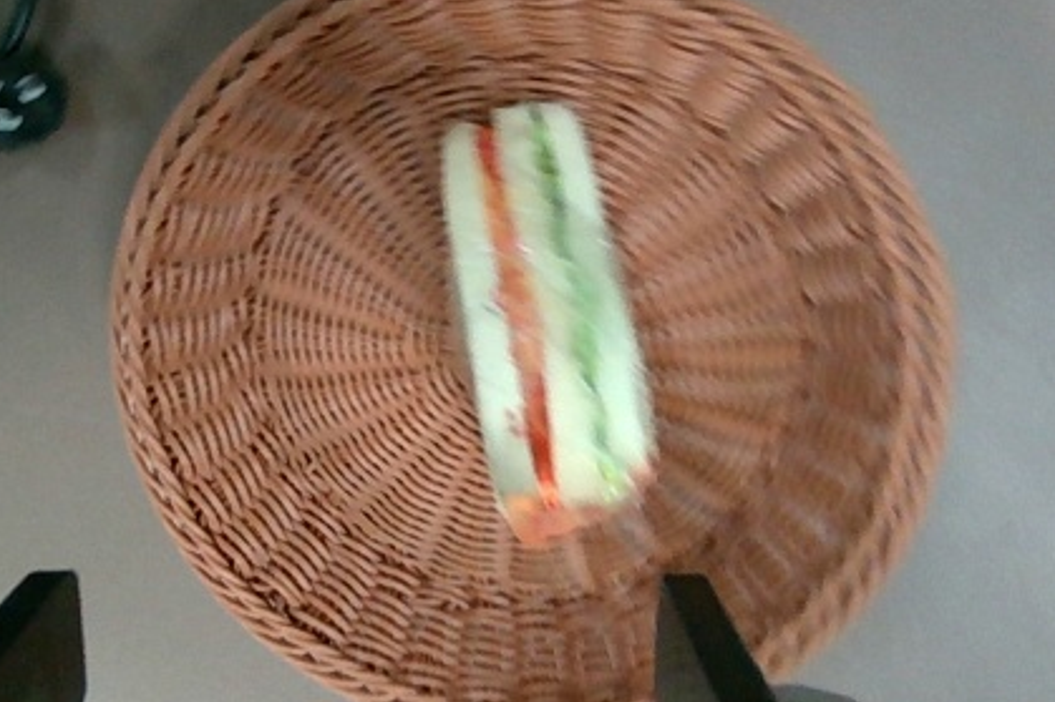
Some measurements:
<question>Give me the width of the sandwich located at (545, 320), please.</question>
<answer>5.0 centimetres or so.</answer>
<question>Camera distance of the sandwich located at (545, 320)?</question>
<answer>The sandwich located at (545, 320) sits about 29.3 centimetres away.</answer>
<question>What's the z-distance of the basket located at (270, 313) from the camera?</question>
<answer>Looks like 39.9 centimetres.</answer>
